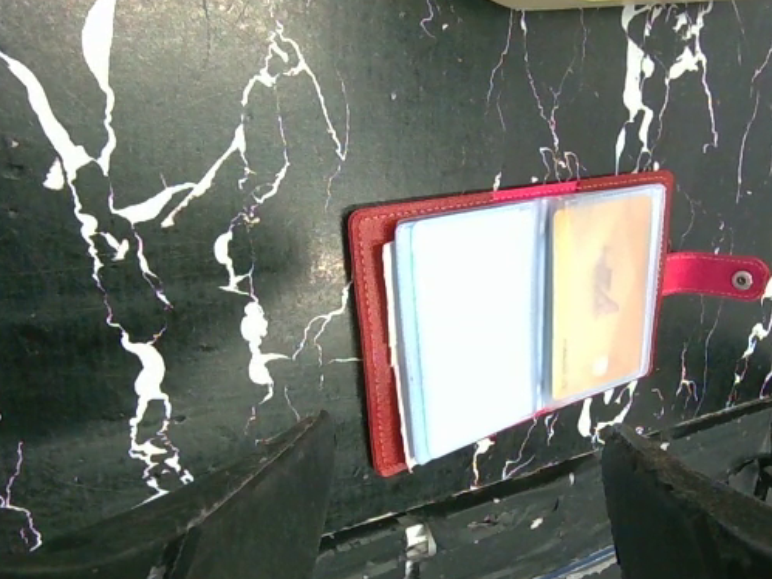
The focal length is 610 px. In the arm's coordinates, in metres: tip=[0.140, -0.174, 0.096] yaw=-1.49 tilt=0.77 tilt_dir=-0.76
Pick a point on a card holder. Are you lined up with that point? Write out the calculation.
Card holder: at (520, 296)
Spot straight below the gripper: (330, 335)
Gap right in the picture ≈ 0.077 m
Gap up in the picture ≈ 0.004 m
Picture right, in the arm's axes = (cos(yaw), sin(yaw)) = (cos(-1.49), sin(-1.49)) = (0.081, -0.997)
Picture up, in the arm's axes = (-sin(yaw), cos(yaw)) = (0.997, 0.081)
Move = gap right × picture right + gap up × picture up = 0.077 × (0.081, -0.997) + 0.004 × (0.997, 0.081) = (0.010, -0.076) m
Goal = tip + move = (0.140, -0.174) + (0.010, -0.076) = (0.150, -0.250) m
Distance to move = √(0.010² + (-0.076)²) = 0.077 m
Lined up (within 0.02 m)? 0.077 ≥ 0.02, so no
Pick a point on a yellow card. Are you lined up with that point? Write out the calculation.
Yellow card: at (602, 242)
Spot straight below the gripper: (330, 335)
Gap right in the picture ≈ 0.120 m
Gap up in the picture ≈ 0.020 m
Picture right, in the arm's axes = (cos(yaw), sin(yaw)) = (cos(-1.49), sin(-1.49)) = (0.081, -0.997)
Picture up, in the arm's axes = (-sin(yaw), cos(yaw)) = (0.997, 0.081)
Move = gap right × picture right + gap up × picture up = 0.120 × (0.081, -0.997) + 0.020 × (0.997, 0.081) = (0.030, -0.118) m
Goal = tip + move = (0.140, -0.174) + (0.030, -0.118) = (0.170, -0.292) m
Distance to move = √(0.030² + (-0.118)²) = 0.122 m
Lined up (within 0.02 m)? 0.122 ≥ 0.02, so no
